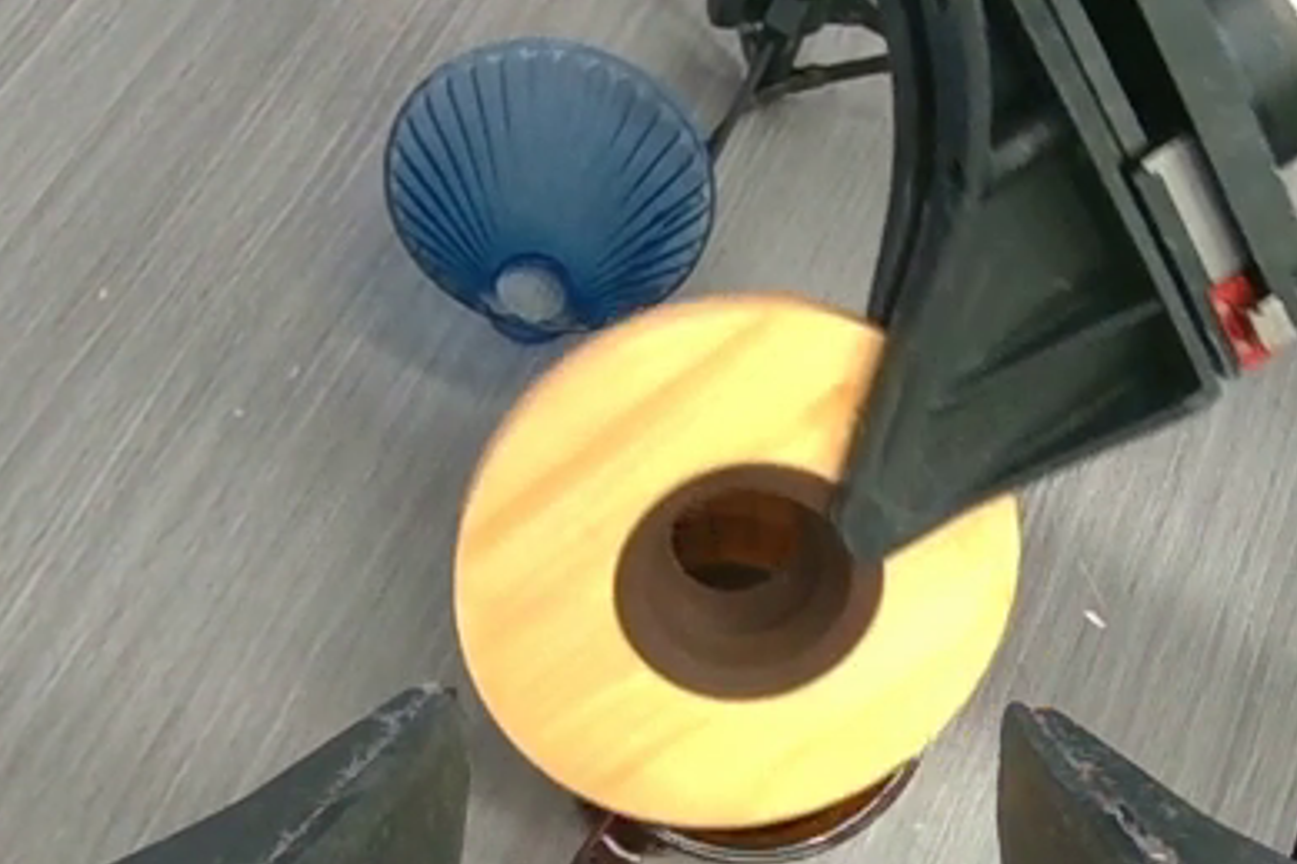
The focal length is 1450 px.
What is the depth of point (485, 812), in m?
0.439
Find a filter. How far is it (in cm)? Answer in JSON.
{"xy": [548, 158], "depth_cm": 45.7}
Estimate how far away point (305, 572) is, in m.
0.447
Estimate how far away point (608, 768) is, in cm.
31.3
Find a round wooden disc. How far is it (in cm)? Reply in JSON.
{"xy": [715, 668], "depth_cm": 31.2}
